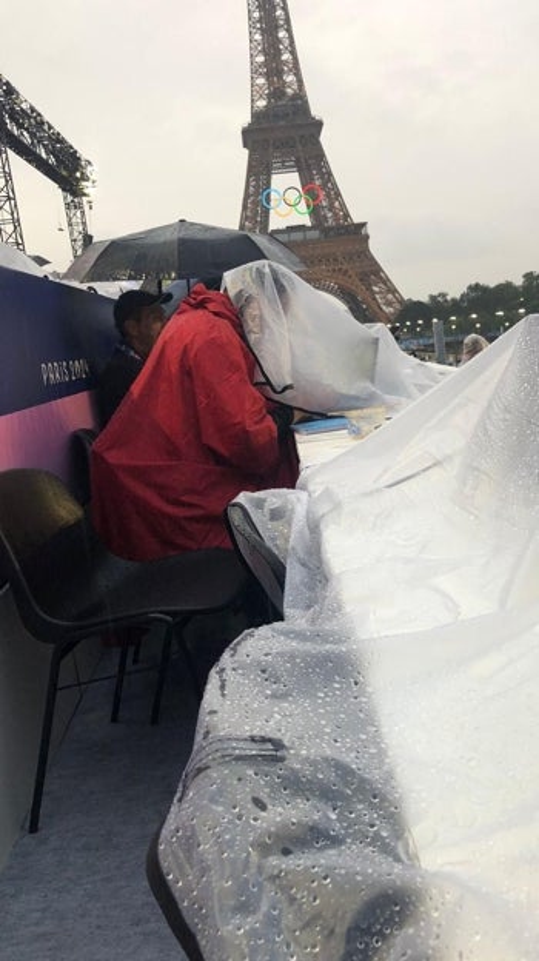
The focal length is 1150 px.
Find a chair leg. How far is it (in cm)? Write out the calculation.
Pixel: (45, 740)
Edge pixels: (31, 833), (59, 647)
Size in the image = √((59 − 31)² + (833 − 647)²) = 188 px
True size ≈ 42.4 cm
Distance = focal length × true size ÷ size in the image = 1150 × 42.4 ÷ 188 = 259.4 cm
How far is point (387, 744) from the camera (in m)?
1.563
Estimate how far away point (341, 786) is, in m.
1.524
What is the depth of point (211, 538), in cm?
308.7
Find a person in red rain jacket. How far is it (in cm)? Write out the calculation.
Pixel: (187, 438)
Edge pixels: (140, 558), (236, 311)
Size in the image = √((236 − 140)² + (558 − 311)²) = 265 px
True size ≈ 70.0 cm
Distance = focal length × true size ÷ size in the image = 1150 × 70.0 ÷ 265 = 303.8 cm
